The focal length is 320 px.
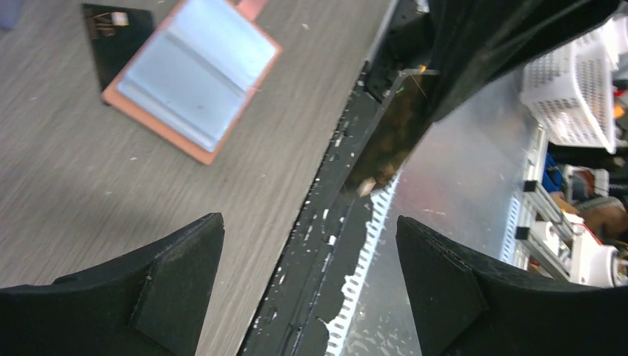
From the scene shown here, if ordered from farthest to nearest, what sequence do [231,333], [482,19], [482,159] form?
1. [482,159]
2. [231,333]
3. [482,19]

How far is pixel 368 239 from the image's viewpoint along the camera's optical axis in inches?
16.83

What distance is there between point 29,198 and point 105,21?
155mm

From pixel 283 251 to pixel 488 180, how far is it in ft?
1.549

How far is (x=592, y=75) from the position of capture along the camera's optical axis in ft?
2.607

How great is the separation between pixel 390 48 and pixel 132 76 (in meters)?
0.347

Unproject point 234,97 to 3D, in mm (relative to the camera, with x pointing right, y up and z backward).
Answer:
(-80, 81, -321)

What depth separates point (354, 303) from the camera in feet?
1.328

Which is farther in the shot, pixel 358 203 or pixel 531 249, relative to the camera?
pixel 531 249

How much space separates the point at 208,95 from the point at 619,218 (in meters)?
3.405

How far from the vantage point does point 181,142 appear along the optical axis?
0.294 meters

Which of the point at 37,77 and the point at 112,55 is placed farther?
the point at 112,55

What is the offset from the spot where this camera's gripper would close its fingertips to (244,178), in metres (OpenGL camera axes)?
(-0.070, 0.019, -0.184)

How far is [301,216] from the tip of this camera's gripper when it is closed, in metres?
0.224

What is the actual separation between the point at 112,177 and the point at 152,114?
0.207 ft

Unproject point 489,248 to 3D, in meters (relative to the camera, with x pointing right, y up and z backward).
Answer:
(0.339, -0.133, -0.612)

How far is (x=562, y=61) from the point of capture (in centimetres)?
62.2

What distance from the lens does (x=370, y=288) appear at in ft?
1.390

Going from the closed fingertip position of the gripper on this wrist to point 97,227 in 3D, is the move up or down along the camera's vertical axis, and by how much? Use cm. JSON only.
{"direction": "down", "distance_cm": 2.1}

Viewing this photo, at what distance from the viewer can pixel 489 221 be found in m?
0.617

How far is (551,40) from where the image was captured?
0.433ft

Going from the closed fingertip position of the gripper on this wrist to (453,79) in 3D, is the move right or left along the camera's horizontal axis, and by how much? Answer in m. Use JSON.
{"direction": "right", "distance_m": 0.062}

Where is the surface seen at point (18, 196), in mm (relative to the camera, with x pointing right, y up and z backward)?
(-215, -13, -230)

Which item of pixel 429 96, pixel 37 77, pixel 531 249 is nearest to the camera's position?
pixel 429 96

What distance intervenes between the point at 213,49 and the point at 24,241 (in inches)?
8.74

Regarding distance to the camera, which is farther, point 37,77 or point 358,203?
point 358,203

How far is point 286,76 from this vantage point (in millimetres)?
372
